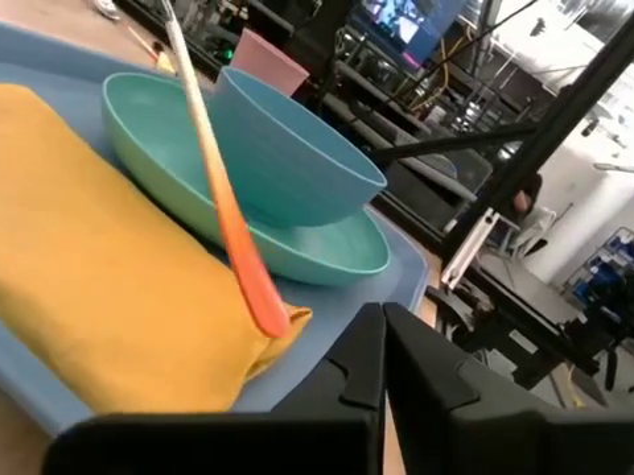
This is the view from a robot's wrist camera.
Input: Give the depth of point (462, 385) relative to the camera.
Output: 6.3 cm
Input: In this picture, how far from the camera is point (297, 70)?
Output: 45.3 cm
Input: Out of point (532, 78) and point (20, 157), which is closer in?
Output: Point (20, 157)
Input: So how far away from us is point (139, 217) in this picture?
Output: 23.7 cm
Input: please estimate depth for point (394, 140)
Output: 94.9 cm
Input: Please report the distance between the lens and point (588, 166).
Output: 491.5 cm
